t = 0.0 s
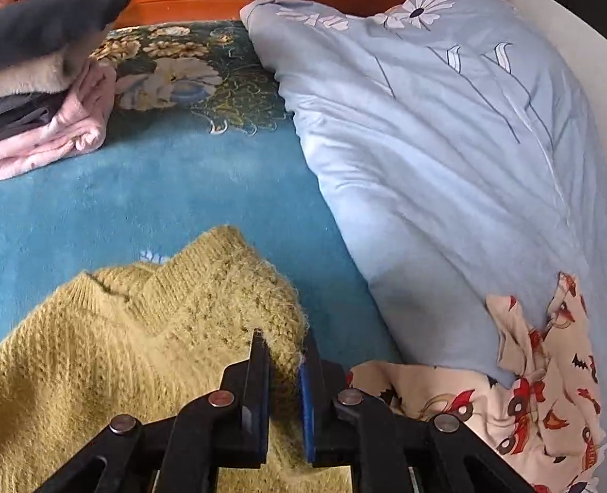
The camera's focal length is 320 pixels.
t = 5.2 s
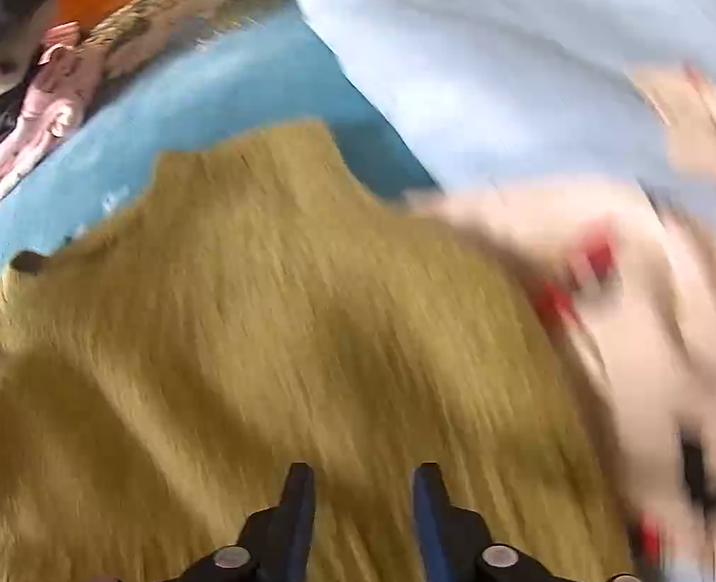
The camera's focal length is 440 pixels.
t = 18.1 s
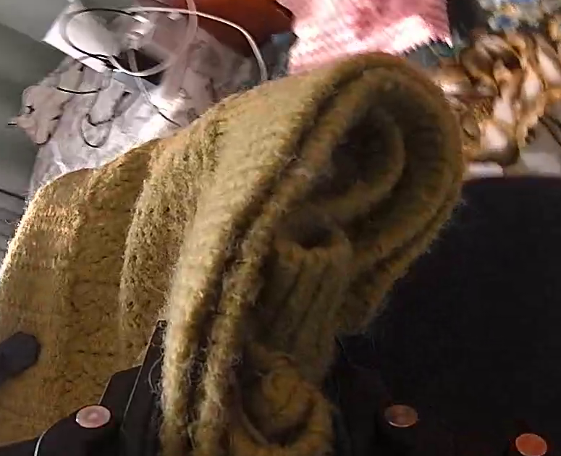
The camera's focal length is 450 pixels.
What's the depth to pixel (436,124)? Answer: 90 millimeters
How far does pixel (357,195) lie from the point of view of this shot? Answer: 88 millimeters
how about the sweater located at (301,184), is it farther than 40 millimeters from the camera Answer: yes
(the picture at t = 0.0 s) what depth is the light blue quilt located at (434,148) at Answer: 408 millimeters
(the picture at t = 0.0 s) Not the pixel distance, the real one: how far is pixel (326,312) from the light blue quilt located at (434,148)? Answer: 277 millimeters
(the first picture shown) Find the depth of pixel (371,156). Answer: 388 millimeters
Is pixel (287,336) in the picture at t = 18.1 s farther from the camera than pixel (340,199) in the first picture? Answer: no
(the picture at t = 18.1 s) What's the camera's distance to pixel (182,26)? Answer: 587 millimeters
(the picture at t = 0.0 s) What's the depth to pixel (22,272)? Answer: 242 millimeters
